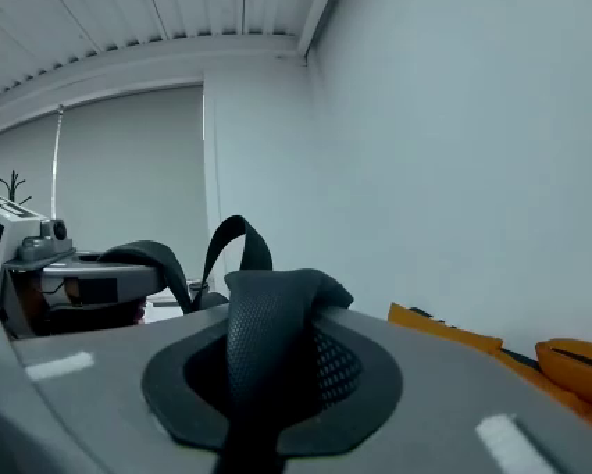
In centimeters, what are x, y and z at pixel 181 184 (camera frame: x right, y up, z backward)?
(-102.5, 45.0, -167.6)

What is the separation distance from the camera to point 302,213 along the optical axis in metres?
1.789

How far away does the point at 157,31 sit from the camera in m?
1.119

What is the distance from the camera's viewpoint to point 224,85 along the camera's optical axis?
1538 millimetres

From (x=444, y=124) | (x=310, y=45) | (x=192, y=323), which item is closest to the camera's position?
(x=192, y=323)

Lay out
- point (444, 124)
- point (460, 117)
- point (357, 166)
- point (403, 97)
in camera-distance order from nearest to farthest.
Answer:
point (460, 117) < point (444, 124) < point (403, 97) < point (357, 166)

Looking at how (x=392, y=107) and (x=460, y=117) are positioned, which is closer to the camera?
(x=460, y=117)

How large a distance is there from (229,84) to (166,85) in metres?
0.674

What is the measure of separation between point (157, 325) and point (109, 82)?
2.659m

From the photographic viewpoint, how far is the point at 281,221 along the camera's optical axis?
1761mm

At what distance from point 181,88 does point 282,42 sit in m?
1.110

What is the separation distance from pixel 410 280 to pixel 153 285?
1.160 metres

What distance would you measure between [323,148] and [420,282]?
1.340 m

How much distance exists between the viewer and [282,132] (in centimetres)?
168.8

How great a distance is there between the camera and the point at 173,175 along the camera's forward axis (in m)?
1.653

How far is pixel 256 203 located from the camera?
1.707 meters

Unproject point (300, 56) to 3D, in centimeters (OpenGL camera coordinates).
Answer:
(7.3, 177.1, -161.7)

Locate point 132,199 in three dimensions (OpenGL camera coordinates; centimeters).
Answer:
(-150.8, 30.1, -160.6)

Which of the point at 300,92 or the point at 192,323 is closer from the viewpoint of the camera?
the point at 192,323

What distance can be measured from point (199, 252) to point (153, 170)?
0.873 metres

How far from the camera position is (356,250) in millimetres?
1559

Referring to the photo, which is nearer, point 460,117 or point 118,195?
point 460,117

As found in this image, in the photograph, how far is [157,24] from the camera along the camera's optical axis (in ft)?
3.391
